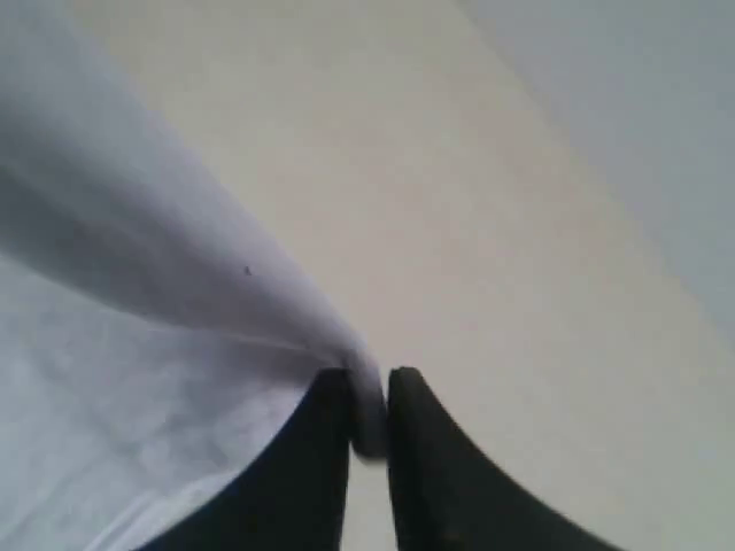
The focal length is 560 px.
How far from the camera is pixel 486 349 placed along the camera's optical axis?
0.278 metres

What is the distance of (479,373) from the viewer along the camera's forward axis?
27.4 centimetres

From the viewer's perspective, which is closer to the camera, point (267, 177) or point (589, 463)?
point (267, 177)

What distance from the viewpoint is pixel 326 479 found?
77mm

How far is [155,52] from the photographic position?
23.5 cm

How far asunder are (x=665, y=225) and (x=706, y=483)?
0.499 feet

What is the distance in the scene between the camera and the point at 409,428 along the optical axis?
9.1 centimetres

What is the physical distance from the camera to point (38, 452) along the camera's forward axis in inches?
7.39

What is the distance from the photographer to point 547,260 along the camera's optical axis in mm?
306

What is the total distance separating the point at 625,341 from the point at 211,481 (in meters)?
0.234

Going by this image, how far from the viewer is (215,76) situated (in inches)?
9.60

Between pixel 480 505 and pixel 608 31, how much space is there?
252 mm

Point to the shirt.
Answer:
(172, 276)

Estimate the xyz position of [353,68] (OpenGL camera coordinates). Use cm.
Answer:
(-0.6, 9.0, -27.5)

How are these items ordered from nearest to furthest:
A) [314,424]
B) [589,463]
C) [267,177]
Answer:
[314,424] < [267,177] < [589,463]

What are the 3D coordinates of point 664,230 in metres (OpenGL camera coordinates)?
(0.167, 0.013, -0.318)

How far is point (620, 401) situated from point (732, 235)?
4.08 inches
